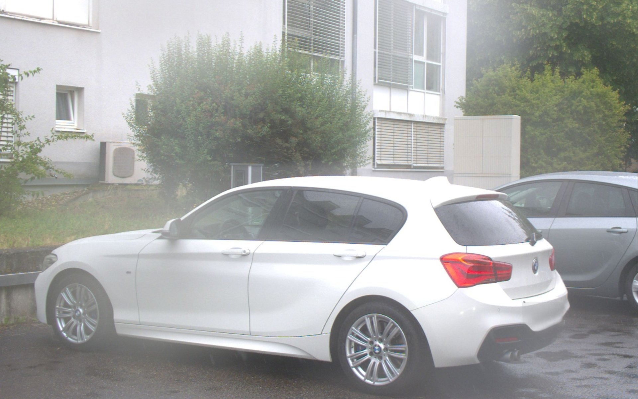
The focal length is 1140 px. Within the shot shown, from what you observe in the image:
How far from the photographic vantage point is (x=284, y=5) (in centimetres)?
2423

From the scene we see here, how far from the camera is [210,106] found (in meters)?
15.3

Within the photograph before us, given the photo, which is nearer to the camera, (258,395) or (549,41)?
(258,395)

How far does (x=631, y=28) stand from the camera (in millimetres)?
39529

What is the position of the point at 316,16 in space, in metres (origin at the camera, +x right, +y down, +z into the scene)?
(0.00, -3.99, 25.58)

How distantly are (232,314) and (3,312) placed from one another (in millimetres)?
2883

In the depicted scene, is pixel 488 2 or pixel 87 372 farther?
pixel 488 2

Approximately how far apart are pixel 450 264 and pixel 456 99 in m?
25.2

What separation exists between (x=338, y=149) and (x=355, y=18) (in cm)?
1133

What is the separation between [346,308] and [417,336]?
0.54 metres

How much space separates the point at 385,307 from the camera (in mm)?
7588

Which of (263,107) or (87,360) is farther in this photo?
(263,107)

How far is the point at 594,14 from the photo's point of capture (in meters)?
38.9

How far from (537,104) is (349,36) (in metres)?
4.66

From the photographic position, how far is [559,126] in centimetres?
2655

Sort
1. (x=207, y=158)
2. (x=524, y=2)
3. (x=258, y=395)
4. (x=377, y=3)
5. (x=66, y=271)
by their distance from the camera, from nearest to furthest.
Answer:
(x=258, y=395) → (x=66, y=271) → (x=207, y=158) → (x=377, y=3) → (x=524, y=2)

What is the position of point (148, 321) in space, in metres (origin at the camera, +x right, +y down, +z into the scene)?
(-1.26, 0.94, 8.55)

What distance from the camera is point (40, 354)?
8.93 meters

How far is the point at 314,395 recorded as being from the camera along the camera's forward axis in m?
7.58

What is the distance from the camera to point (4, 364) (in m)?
8.50

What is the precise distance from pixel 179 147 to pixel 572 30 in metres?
27.1

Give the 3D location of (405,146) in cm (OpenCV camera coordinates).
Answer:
(229, -126, 2938)

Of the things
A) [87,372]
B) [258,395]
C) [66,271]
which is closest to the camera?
[258,395]
